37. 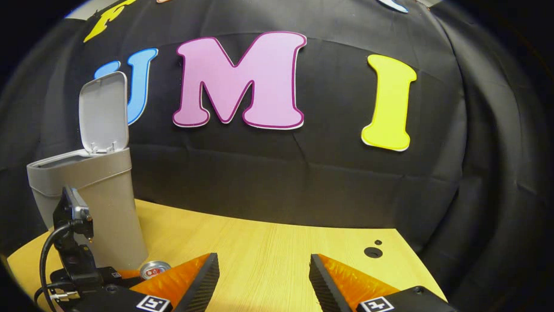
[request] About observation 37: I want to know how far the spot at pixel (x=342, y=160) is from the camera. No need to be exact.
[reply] approx. 20 inches
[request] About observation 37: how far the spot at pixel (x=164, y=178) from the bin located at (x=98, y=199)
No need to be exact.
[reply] approx. 14 inches
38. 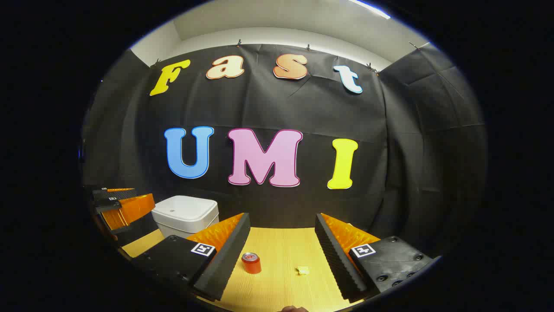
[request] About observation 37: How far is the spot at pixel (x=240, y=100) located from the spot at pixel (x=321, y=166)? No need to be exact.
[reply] approx. 11 inches
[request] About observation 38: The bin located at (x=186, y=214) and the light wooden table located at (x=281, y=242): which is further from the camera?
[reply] the light wooden table
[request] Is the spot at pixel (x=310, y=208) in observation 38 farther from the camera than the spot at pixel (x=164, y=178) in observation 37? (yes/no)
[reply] yes
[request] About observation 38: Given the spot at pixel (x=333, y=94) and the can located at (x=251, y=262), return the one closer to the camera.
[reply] the can located at (x=251, y=262)
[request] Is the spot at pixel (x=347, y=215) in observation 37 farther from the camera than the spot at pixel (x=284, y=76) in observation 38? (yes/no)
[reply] no
